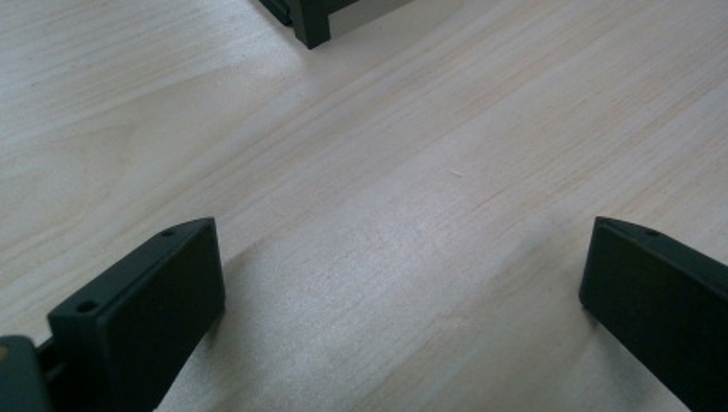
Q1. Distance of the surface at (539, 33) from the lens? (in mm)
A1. 188

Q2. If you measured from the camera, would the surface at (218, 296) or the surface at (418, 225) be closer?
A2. surface at (218, 296)

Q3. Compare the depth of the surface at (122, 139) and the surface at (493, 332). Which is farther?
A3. surface at (122, 139)

